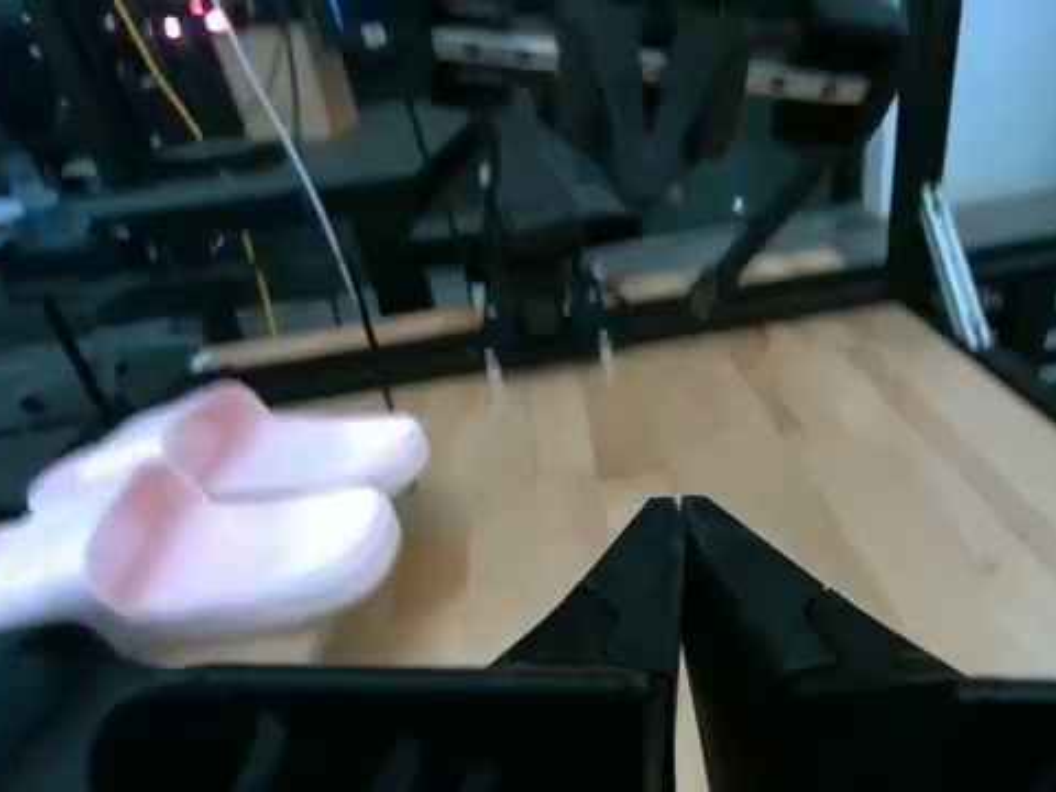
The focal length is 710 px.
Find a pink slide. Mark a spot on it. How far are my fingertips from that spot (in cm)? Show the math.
Where the fingertips would meet: at (679, 527), depth ≈ 11.0 cm
Pink slide: at (251, 452), depth ≈ 46.3 cm
Ahead = object depth − fingertip depth = 46.3 − 11.0 = 35.3 cm
Right of the fingertips ≈ -24.6 cm
Down from the fingertips ≈ 1.3 cm
Total distance = √(ahead² + right² + down²) = √(35.3² + (-24.6)² + 1.3²) = 43.0 cm
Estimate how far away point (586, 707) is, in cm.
3.4
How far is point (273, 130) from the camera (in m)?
1.022
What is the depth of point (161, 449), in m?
0.406
